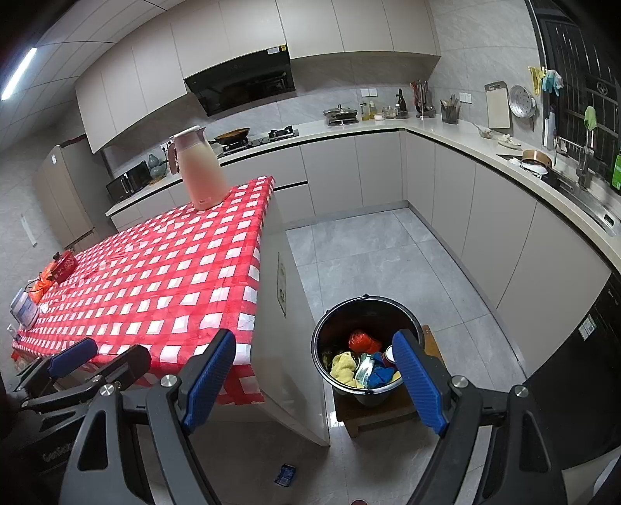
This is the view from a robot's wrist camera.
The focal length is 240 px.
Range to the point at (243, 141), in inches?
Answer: 73.7 inches
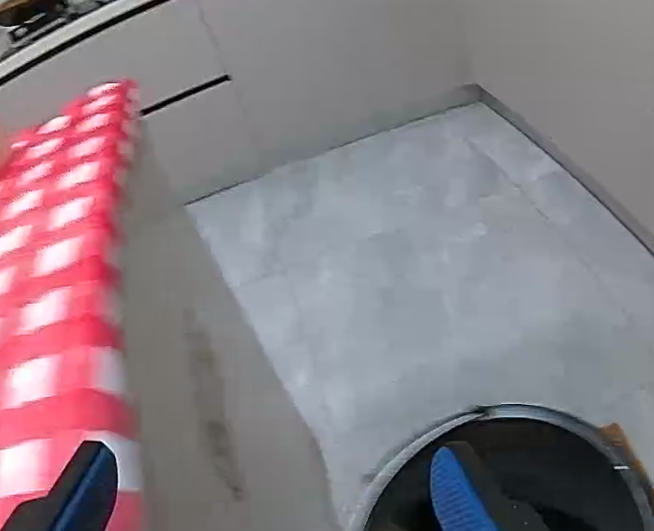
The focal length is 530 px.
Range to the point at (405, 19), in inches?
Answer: 67.3 inches
